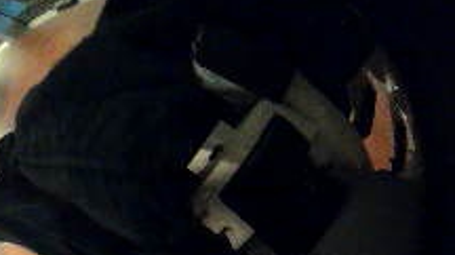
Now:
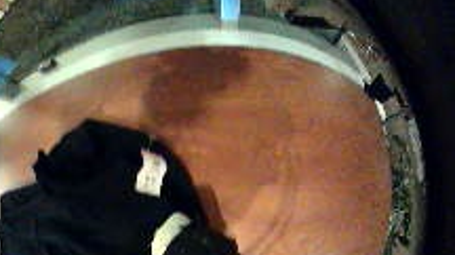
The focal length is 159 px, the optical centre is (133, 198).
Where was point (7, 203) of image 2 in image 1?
[3, 149]
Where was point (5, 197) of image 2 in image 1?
[1, 141]
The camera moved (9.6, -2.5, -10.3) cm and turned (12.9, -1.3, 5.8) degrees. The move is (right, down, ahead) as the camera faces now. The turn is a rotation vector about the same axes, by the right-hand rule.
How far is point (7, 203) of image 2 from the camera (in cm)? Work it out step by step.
In image 1: (3, 149)
Lens distortion: too large to triangulate
Estimated depth ≈ 36.8 cm
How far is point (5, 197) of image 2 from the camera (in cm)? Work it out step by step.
In image 1: (1, 141)
Lens distortion: too large to triangulate
Estimated depth ≈ 37.2 cm
